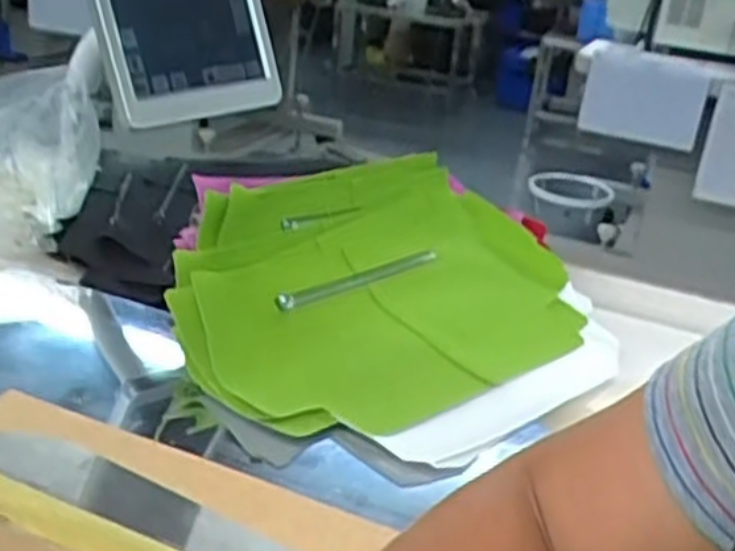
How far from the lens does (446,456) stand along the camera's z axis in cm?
52.8

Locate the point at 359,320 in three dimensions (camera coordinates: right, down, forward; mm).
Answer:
(-6, 31, 640)

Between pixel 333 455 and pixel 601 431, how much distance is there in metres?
0.20

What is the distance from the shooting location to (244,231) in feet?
2.09

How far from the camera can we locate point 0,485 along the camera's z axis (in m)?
0.46

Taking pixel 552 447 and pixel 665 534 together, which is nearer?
pixel 665 534

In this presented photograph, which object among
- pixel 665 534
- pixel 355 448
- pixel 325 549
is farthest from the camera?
pixel 355 448

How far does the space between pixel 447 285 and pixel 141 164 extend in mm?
301

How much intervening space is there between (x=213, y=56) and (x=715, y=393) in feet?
2.03

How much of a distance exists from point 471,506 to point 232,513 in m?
0.16

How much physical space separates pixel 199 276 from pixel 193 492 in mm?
160

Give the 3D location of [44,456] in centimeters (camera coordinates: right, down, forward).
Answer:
(-17.6, 9.9, 49.8)

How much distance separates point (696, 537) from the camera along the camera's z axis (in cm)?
31.8

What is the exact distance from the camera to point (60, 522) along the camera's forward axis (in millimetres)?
449

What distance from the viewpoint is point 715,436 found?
306 mm

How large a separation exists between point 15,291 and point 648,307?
21.49 inches

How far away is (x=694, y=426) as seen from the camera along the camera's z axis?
0.31m

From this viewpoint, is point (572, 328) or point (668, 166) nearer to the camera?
point (572, 328)

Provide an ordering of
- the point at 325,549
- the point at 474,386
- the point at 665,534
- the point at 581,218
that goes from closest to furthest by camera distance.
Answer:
the point at 665,534, the point at 325,549, the point at 474,386, the point at 581,218

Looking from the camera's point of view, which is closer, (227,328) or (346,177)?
(227,328)

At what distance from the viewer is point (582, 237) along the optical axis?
9.344 ft

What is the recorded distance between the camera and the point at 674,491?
0.32 metres

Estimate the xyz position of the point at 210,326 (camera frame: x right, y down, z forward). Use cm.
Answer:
(-9.8, 3.2, 57.6)
